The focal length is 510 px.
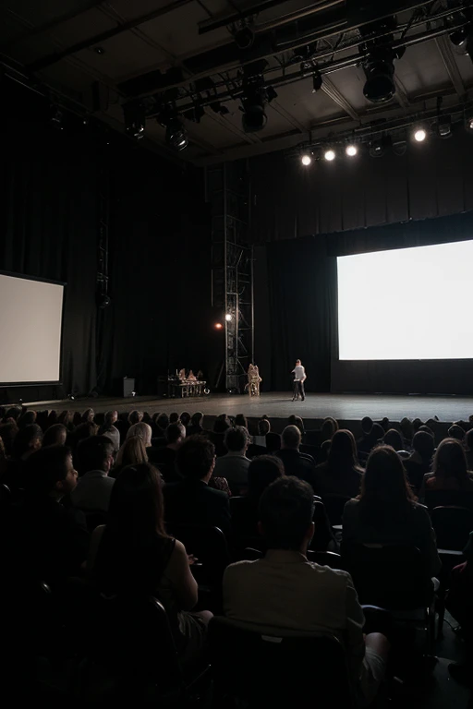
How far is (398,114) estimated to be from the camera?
12.4m

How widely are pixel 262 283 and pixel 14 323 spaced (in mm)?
7821

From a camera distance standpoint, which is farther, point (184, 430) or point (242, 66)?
point (242, 66)

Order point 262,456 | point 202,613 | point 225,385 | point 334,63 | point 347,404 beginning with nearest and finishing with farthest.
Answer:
point 202,613
point 262,456
point 334,63
point 347,404
point 225,385

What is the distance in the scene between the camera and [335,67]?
28.4 ft

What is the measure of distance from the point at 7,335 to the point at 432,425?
27.6 feet

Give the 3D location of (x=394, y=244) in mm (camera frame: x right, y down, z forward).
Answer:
(4253, -2964, 13703)

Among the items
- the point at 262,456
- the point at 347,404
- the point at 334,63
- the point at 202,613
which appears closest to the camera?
the point at 202,613

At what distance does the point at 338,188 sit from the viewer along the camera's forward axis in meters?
13.6

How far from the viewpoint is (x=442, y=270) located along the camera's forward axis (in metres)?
12.7

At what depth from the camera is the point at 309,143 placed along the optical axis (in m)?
12.6

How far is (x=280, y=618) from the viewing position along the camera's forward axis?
1425mm

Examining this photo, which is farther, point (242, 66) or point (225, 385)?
point (225, 385)

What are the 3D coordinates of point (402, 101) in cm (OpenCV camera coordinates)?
(382, -584, 1176)

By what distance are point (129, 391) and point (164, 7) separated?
8.71 m

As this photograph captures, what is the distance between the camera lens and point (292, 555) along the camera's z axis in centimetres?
152

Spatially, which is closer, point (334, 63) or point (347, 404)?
point (334, 63)

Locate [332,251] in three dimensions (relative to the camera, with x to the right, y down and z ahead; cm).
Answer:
(276, -298, 1475)

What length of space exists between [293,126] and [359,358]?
643 cm

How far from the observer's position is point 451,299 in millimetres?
12320

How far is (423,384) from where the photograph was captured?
44.3 ft

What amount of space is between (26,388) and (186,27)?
7.90 metres

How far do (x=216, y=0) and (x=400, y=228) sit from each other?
7418mm
